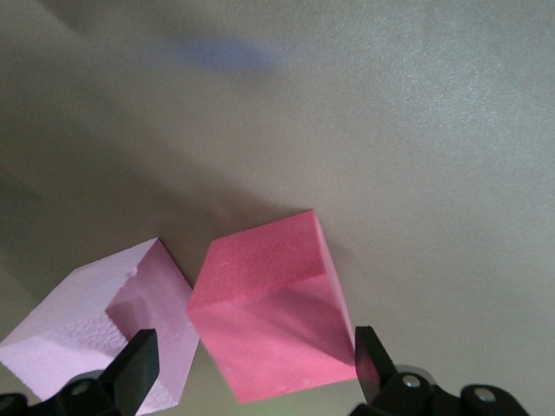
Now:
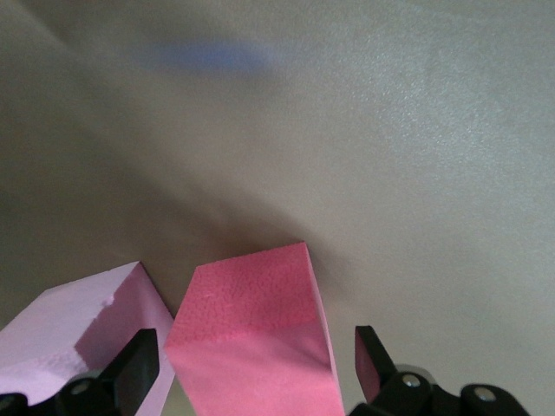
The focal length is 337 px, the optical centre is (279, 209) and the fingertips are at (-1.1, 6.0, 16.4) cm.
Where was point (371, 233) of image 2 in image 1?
[378, 198]
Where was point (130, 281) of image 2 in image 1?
[151, 255]
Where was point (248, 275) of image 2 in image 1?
[260, 243]
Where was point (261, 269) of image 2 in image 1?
[273, 237]
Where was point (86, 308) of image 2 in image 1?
[112, 279]
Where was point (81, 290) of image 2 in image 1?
[107, 266]
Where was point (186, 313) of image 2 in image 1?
[204, 280]
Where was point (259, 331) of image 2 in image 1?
[273, 289]
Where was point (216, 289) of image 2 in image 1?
[231, 258]
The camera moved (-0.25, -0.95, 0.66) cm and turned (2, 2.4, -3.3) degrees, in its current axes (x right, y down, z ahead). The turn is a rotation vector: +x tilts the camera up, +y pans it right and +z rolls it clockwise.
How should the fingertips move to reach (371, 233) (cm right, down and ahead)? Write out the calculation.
In image 1: (378, 198)
Lens distortion: small
With the camera's turn undone = (378, 198) rotated by (-2, -2.4, 3.3) degrees = (363, 215)
Disparity in y = 215 − 233 = -18 px
Pixels from centre = 215 − 209 = 6 px
Depth = (focal length × move down − pixels from centre × move ahead) / disparity = (337 × (-0.95) − 6 × 0.66) / (-18) = (-320.15 − 3.96) / (-18) = -324.11 / (-18) = 18.0 cm
Right of the camera = (x − centre x) × depth / focal length = (371 − 279) × 18.0 / 337 = 4.9 cm
Down from the camera = (y − centre y) × depth / focal length = (233 − 209) × 18.0 / 337 = 1.3 cm
From the fingertips = (right, down, depth) − fingertips = (4.9, 1.3, 18.0) − (-1.1, 6.0, 16.4) = (6.0, -4.7, 1.6) cm
Would closing now pinch that exact spot? no
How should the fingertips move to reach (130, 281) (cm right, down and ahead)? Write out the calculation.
In image 1: (151, 255)
Lens distortion: small
With the camera's turn undone = (151, 255) rotated by (-2, -2.4, 3.3) degrees = (131, 260)
Disparity in y = 260 − 281 = -21 px
Pixels from centre = 260 − 209 = 51 px
Depth = (focal length × move down − pixels from centre × move ahead) / disparity = (337 × (-0.95) − 51 × 0.66) / (-21) = (-320.15 − 33.66) / (-21) = -353.81 / (-21) = 16.8 cm
Right of the camera = (x − centre x) × depth / focal length = (130 − 279) × 16.8 / 337 = -7.4 cm
Down from the camera = (y − centre y) × depth / focal length = (281 − 209) × 16.8 / 337 = 3.6 cm
From the fingertips = (right, down, depth) − fingertips = (-7.4, 3.6, 16.8) − (-1.1, 6.0, 16.4) = (-6.3, -2.4, 0.4) cm
Would closing now pinch that exact spot? no
